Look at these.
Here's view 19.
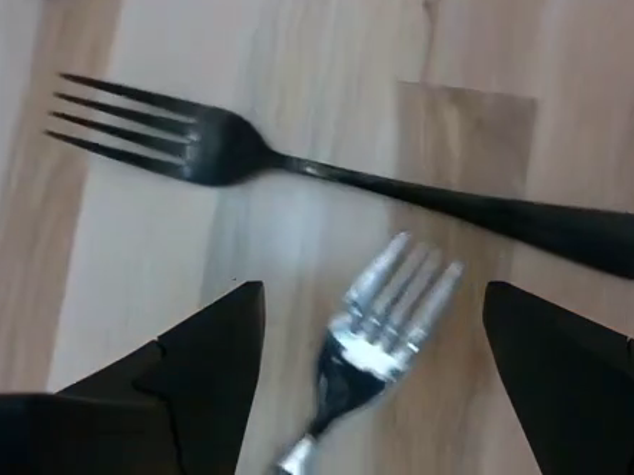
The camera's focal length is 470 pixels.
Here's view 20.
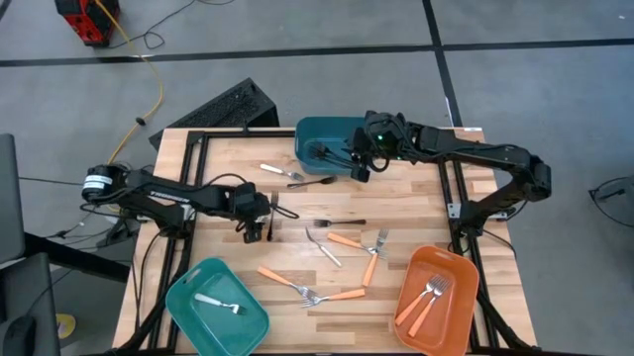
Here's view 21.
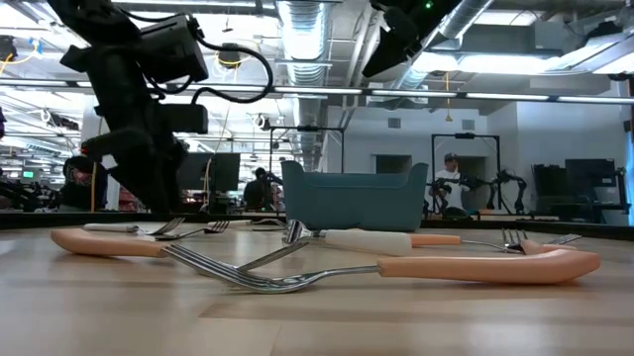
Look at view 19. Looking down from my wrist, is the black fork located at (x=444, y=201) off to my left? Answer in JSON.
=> {"value": false}
